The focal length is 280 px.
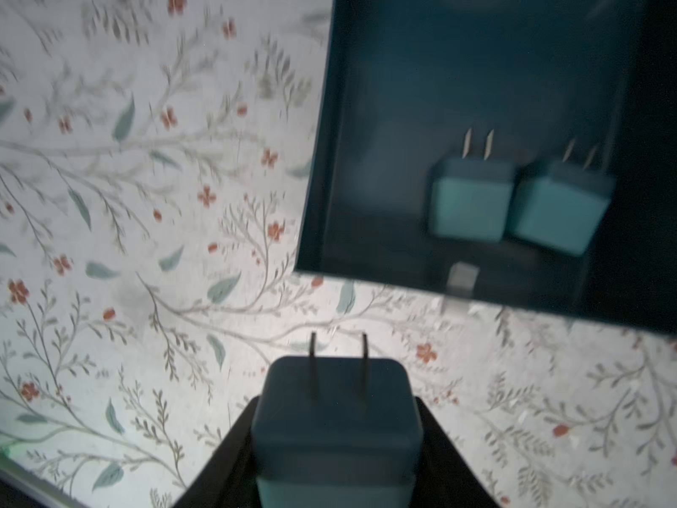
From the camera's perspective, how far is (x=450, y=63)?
0.622 feet

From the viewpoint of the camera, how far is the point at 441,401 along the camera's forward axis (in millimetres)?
203

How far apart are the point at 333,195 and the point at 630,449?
0.843ft

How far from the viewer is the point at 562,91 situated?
0.183 metres

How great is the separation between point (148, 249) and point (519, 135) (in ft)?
0.912

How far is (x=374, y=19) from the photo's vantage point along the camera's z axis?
0.193 metres

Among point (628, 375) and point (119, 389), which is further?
point (119, 389)

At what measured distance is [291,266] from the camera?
0.209m

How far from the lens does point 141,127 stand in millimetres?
216

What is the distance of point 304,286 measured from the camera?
0.687 feet

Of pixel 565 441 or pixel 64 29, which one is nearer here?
pixel 565 441

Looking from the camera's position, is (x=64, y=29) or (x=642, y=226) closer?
(x=642, y=226)

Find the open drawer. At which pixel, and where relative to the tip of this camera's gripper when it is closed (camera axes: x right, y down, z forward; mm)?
[384,132], offset (30, -128, 101)

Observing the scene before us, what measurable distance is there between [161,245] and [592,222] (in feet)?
0.950

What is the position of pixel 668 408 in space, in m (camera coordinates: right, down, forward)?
(0.218, 0.095, 0.187)

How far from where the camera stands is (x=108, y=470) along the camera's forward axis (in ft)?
0.770

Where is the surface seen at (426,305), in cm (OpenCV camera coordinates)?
(6.2, 3.3, 20.1)

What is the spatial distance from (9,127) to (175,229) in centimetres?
16.0

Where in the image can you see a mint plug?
(334, 439)
